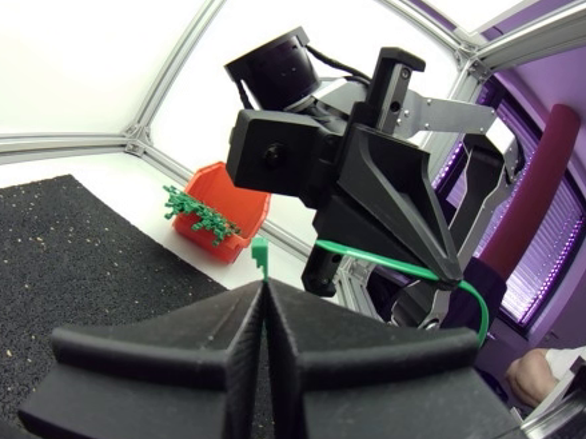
Checking: how far is the spot at (347, 294) from my camera right now? -> 27.4 inches
What's the range from the camera to the spot at (104, 156)? -> 23.9 inches
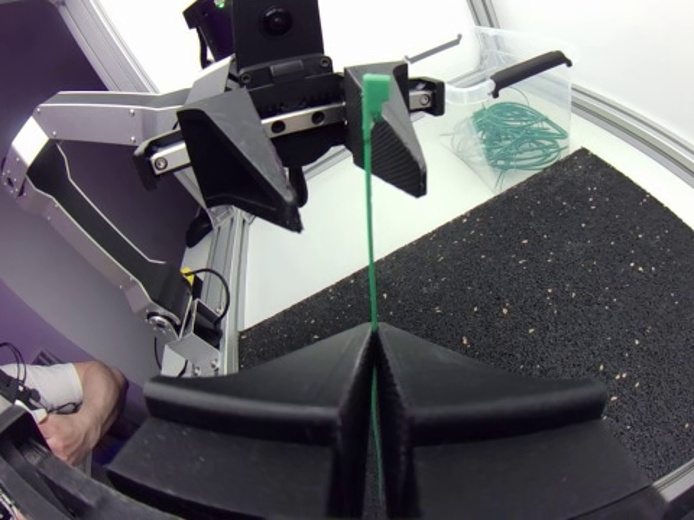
Checking: how far is the spot at (253, 231) from my camera right now? -> 27.0 inches
What's the range from the camera to the spot at (315, 26)? -> 5.4 inches
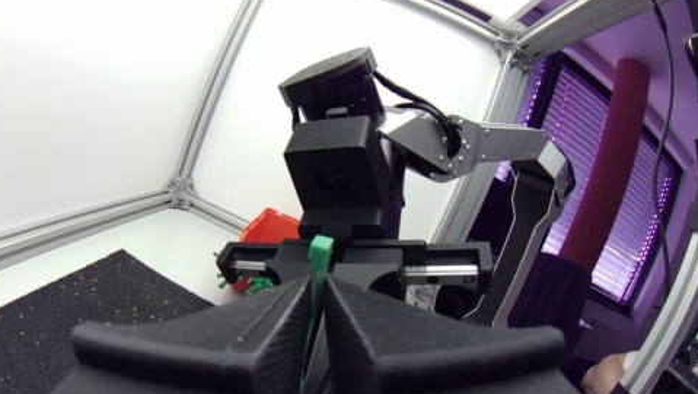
Checking: how far is the spot at (95, 92) from my camera right now? -> 16.4 inches
What's the range from the camera to the spot at (465, 86)? -> 31.4 inches
